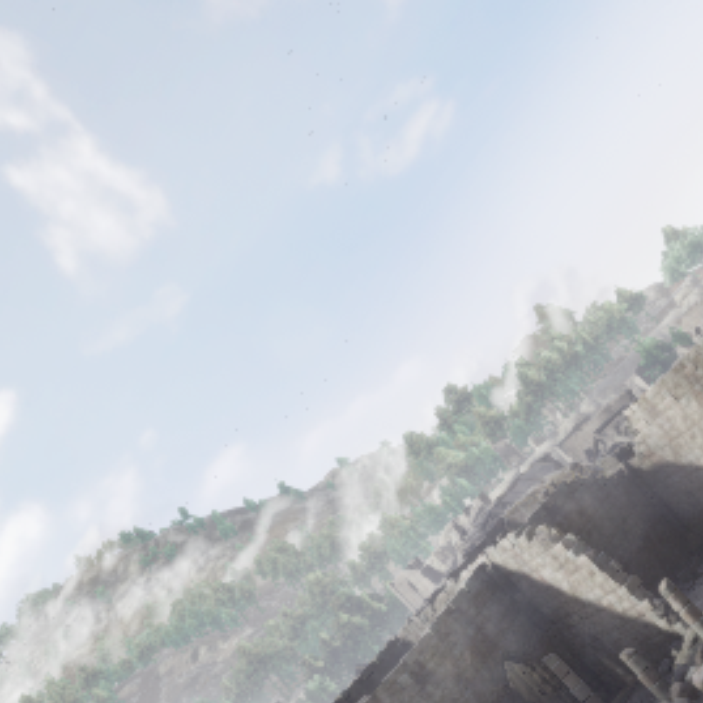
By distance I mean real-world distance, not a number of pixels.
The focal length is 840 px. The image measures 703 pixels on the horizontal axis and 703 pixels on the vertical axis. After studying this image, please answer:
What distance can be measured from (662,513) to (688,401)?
6.61 meters

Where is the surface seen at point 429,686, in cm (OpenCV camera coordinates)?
(297, 1206, 3162)

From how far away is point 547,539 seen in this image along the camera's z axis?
31.9 metres

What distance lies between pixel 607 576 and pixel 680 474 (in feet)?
32.9

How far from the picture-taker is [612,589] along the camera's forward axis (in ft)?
101

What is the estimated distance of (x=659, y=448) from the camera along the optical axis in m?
38.5

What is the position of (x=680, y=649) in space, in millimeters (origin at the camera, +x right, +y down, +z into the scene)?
(11229, 9977, 28653)

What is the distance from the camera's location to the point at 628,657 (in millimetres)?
27475

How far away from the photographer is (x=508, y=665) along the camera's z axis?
113 feet

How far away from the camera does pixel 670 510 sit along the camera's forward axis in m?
39.6

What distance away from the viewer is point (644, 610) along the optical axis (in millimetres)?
30163

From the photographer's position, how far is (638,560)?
37855 millimetres

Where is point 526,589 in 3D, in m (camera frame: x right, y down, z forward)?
(7.16, 9.44, 34.30)

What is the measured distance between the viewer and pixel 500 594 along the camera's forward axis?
34.6m

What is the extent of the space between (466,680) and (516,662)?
253 centimetres
